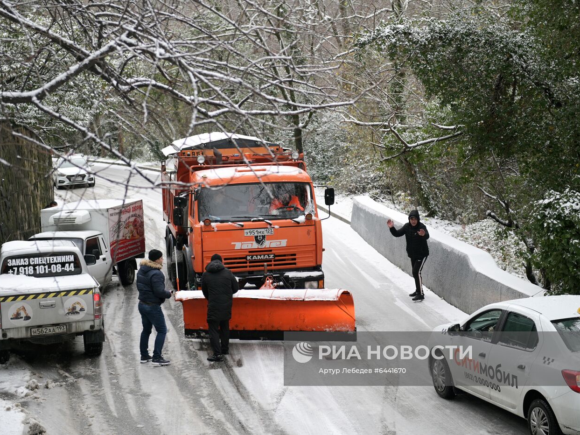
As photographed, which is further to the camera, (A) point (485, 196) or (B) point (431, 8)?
(B) point (431, 8)

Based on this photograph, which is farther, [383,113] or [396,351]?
[383,113]

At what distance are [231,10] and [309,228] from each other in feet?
15.3

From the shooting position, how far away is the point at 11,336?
970 centimetres

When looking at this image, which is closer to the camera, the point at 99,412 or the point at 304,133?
the point at 99,412

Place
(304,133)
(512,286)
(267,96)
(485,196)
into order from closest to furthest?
(267,96) < (512,286) < (485,196) < (304,133)

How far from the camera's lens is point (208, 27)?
36.1ft

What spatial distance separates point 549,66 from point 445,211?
12.9 meters

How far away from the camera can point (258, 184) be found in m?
12.2

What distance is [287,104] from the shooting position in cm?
604

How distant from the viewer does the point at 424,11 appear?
14161 millimetres

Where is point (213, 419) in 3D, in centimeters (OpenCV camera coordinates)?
(-91, 242, 794)

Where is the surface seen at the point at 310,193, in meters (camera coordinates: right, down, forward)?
(0.38, -0.44, 12.28)

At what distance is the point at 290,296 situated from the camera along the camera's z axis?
10.5 m

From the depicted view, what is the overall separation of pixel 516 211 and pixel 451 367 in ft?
22.2

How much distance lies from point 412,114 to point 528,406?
43.3 ft

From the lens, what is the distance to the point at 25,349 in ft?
36.5

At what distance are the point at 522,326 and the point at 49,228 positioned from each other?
40.0ft

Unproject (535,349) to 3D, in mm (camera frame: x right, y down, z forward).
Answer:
(2531, 1364, 6868)

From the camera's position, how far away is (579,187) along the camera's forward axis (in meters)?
10.6

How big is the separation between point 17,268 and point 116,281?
5.77m

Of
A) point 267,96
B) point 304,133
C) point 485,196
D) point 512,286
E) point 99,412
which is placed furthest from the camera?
point 304,133

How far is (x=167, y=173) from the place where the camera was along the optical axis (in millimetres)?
15349
